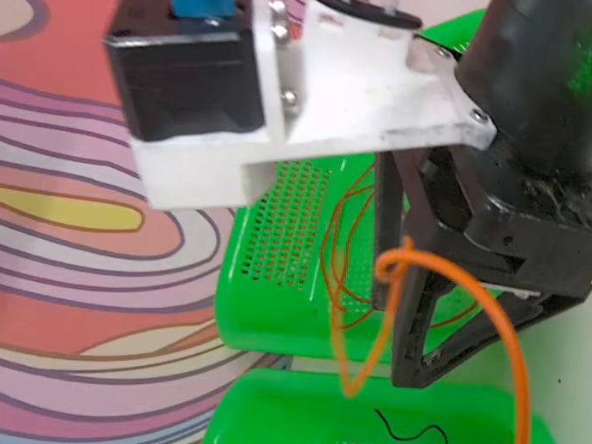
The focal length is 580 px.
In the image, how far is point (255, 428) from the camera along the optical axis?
0.575m

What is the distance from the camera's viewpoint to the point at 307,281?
692 millimetres

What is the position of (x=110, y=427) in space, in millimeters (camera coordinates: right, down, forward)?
(-153, 173, 645)

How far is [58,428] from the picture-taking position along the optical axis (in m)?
0.626

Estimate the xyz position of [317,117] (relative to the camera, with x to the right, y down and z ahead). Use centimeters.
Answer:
(0.7, -2.8, 17.0)

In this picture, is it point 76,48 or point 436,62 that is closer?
point 436,62

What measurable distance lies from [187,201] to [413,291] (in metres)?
0.067

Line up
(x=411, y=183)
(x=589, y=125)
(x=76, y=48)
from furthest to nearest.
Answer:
1. (x=76, y=48)
2. (x=411, y=183)
3. (x=589, y=125)

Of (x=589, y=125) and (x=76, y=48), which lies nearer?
(x=589, y=125)

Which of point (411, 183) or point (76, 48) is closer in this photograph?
point (411, 183)

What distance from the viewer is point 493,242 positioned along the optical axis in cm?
14.7

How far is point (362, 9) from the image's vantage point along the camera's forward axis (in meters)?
0.181

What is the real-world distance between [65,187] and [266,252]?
0.611ft

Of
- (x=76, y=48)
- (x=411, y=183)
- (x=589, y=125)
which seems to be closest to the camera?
(x=589, y=125)

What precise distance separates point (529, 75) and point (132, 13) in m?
0.106

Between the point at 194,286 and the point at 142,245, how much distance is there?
65mm

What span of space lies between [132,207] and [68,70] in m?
0.134

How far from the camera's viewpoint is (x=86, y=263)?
64.8 cm

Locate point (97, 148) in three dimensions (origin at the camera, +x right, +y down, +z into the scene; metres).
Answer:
(-0.176, -0.070, 0.659)

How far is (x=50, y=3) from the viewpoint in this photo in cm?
64.8

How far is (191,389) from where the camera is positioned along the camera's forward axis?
683 mm

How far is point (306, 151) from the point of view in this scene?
16.8 cm

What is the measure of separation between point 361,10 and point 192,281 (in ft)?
1.768
